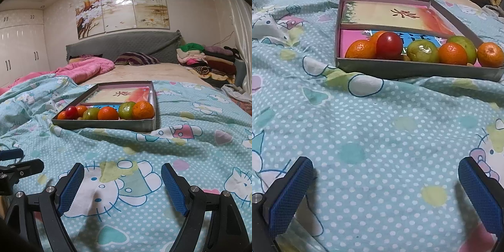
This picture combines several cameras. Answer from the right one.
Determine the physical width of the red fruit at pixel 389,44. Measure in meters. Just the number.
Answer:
0.028
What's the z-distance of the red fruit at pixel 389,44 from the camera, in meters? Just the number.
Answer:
0.179
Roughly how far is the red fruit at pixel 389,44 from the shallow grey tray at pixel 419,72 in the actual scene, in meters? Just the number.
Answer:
0.043
